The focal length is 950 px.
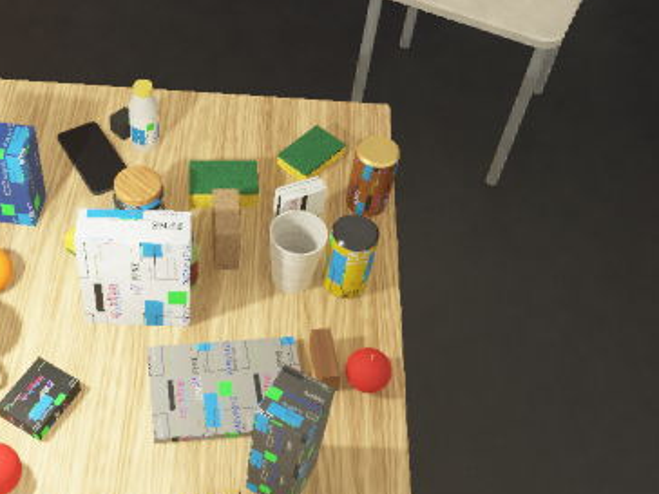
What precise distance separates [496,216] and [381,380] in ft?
3.889

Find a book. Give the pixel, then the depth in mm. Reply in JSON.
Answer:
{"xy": [212, 386], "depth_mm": 1291}

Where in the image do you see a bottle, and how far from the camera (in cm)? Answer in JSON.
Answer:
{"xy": [143, 116], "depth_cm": 150.1}

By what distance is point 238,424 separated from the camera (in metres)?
1.261

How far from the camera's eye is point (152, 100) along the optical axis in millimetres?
1497

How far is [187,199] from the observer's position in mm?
1510

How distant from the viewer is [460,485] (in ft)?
6.393

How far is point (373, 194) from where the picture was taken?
148.5 centimetres

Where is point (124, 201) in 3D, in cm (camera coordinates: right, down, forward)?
(-30.1, -6.7, 137.9)

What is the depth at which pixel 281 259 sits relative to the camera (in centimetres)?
135.3

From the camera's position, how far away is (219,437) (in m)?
1.255

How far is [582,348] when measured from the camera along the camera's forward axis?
219.4 centimetres

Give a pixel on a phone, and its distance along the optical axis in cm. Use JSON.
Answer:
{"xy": [93, 156], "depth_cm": 153.3}

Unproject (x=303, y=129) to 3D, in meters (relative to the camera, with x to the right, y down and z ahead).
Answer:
(-0.045, -0.200, 1.638)
